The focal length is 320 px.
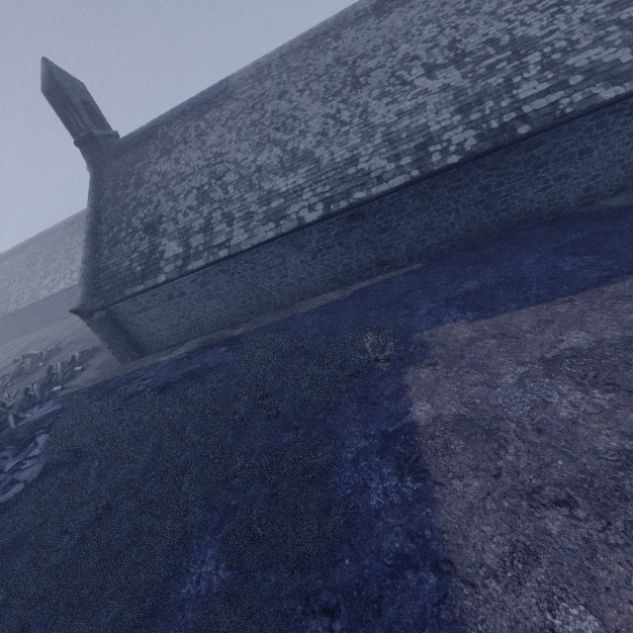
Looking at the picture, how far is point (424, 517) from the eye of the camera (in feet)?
15.0

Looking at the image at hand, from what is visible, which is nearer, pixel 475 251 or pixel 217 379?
pixel 217 379

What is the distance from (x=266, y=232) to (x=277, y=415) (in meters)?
6.85

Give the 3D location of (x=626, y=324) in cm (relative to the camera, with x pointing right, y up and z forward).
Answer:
(582, -16, 594)

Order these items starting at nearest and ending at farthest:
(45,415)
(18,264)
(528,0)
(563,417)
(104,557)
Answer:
(563,417) < (104,557) < (528,0) < (45,415) < (18,264)

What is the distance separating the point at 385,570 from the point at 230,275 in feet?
35.3

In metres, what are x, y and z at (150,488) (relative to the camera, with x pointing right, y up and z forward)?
(-3.61, -3.74, 6.91)

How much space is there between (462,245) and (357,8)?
35.8 feet

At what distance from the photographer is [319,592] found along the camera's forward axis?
431 cm

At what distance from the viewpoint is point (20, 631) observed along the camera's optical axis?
5.50 m

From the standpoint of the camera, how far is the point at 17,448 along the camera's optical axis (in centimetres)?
1135

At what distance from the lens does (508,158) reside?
385 inches

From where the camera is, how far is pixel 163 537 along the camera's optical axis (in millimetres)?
5875

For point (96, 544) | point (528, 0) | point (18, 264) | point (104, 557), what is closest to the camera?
point (104, 557)

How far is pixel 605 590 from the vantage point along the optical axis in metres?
3.33

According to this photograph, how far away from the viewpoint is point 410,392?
6.65 m

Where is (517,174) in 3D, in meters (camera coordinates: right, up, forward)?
(6.34, 4.47, 9.98)

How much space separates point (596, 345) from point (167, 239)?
1426 centimetres

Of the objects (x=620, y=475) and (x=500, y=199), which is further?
(x=500, y=199)

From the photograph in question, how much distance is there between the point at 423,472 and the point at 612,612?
235 cm

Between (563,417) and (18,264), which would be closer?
(563,417)

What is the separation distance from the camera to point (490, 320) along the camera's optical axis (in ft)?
24.7

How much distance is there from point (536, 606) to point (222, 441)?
5.95 meters
